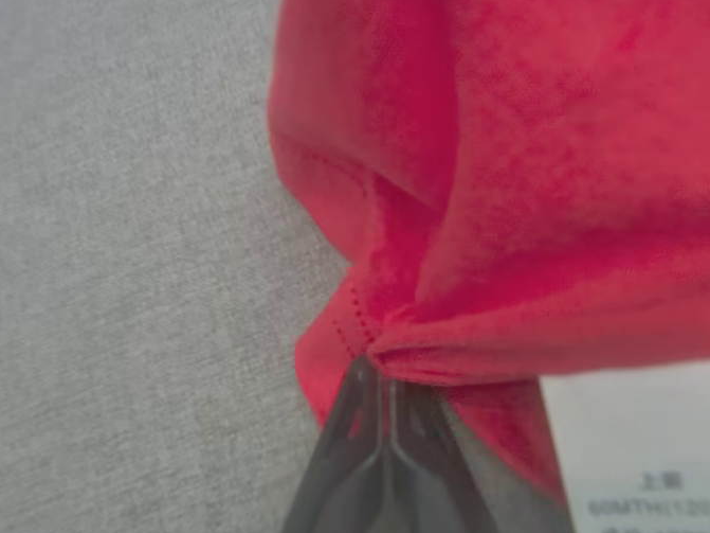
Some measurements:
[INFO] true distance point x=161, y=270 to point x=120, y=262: 0.012 meters
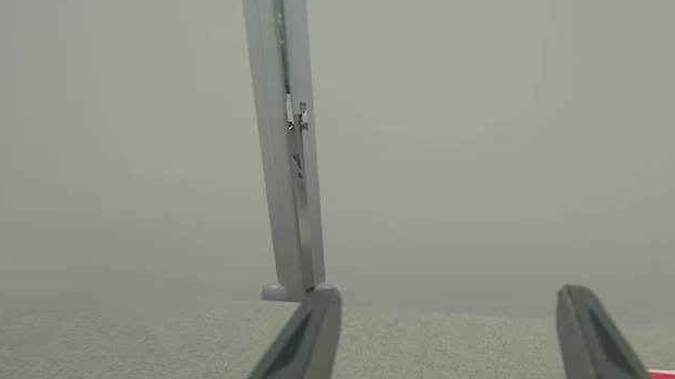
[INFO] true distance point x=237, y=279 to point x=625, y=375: 0.788 meters
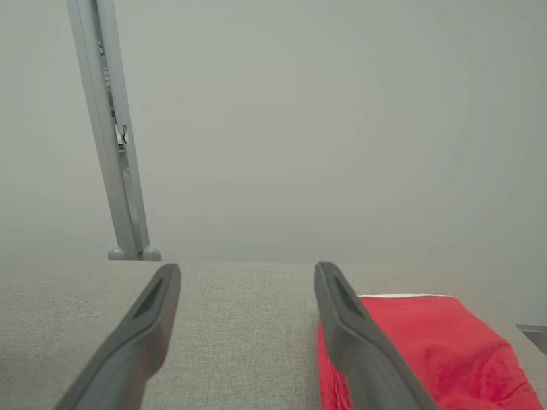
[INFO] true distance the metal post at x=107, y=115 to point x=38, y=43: 0.156 meters
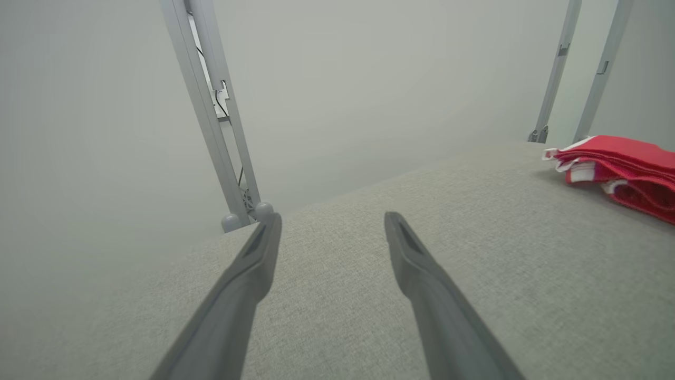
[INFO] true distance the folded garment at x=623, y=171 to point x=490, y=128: 0.638 meters
